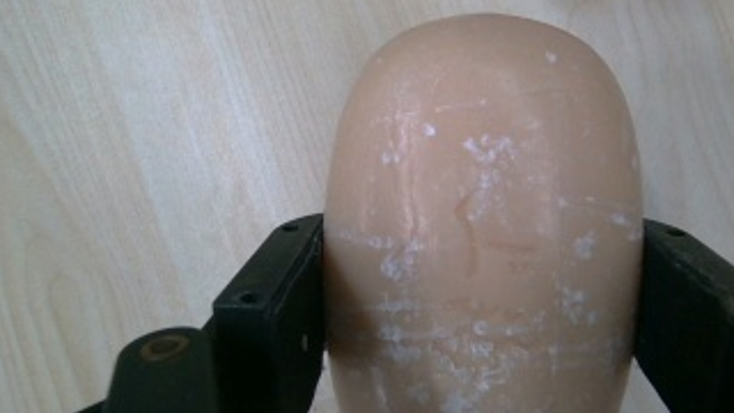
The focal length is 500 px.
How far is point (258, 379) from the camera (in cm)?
6.5
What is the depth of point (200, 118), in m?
0.150
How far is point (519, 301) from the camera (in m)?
0.069
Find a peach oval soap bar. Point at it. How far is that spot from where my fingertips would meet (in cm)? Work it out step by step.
Where the fingertips would meet: pixel (465, 239), depth ~ 11.2 cm
Peach oval soap bar: pixel (485, 216), depth ~ 6.8 cm
Ahead = object depth - fingertip depth = 6.8 - 11.2 = -4.4 cm
Right of the fingertips ~ -0.1 cm
Down from the fingertips ~ -0.6 cm
Straight-line distance = sqrt(ahead**2 + right**2 + down**2) = sqrt((-4.4)**2 + (-0.1)**2 + (-0.6)**2) = 4.4 cm
